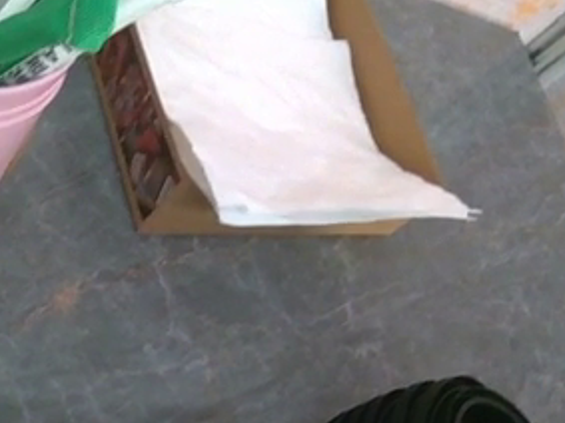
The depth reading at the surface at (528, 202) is 0.72 metres.
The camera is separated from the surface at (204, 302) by 0.45 metres.
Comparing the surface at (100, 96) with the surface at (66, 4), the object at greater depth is the surface at (100, 96).
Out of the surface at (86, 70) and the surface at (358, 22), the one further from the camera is the surface at (358, 22).
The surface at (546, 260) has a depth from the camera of 0.69 metres.
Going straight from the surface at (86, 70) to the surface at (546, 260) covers 0.42 metres.
